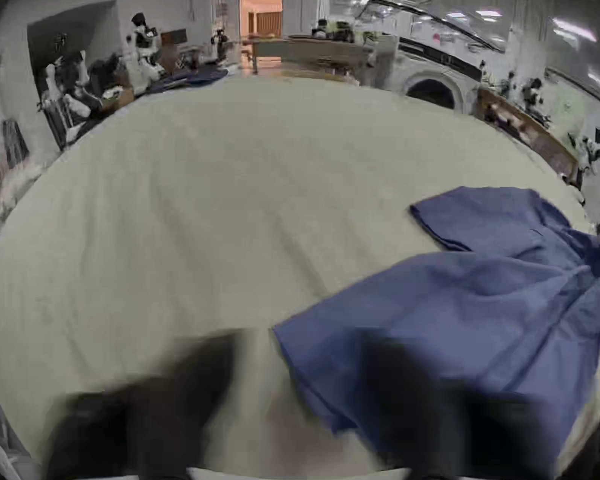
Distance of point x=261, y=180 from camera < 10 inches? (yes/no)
yes
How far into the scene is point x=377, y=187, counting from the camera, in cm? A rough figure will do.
I'd say 20 centimeters.
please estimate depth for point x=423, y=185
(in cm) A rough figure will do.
Estimated at 21 centimeters.
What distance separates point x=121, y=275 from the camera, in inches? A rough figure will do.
5 inches.
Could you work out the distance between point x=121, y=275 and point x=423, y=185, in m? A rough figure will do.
I get 0.30 meters.
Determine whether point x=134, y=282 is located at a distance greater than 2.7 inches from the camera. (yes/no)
yes
